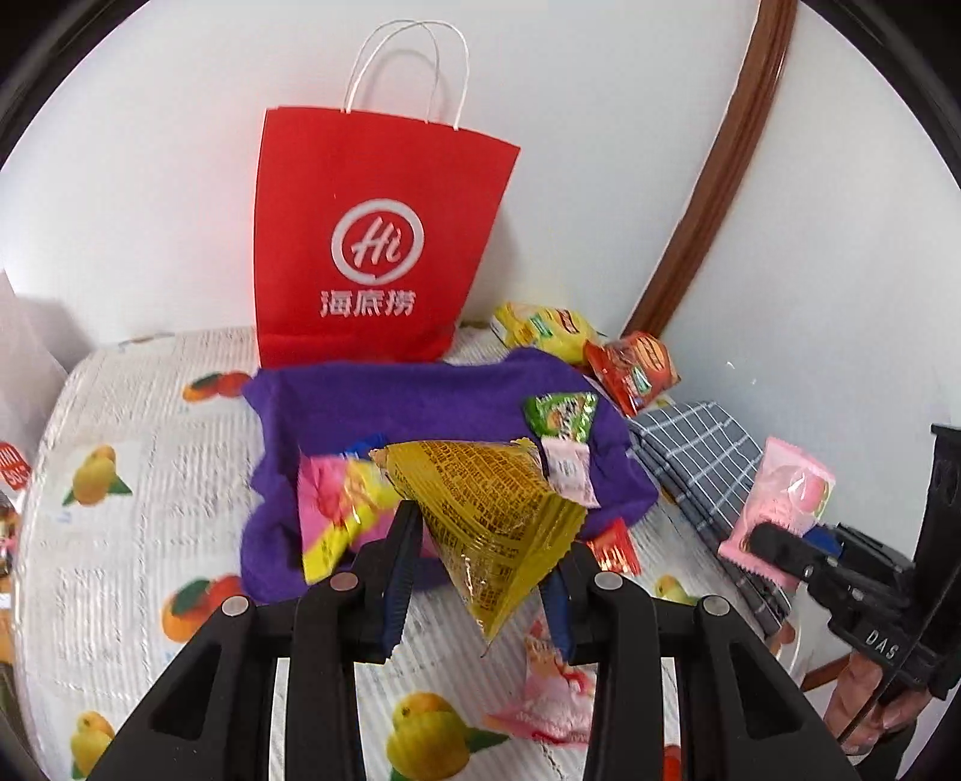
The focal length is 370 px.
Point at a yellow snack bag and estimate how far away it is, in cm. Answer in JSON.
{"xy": [498, 527], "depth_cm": 8.8}
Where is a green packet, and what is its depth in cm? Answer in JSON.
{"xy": [565, 416], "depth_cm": 37.5}
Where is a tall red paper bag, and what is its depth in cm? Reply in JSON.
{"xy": [375, 212], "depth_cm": 27.3}
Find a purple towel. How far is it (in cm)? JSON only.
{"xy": [322, 408], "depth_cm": 32.6}
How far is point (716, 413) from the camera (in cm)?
52.1
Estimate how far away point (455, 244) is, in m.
0.33
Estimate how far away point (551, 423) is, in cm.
36.9
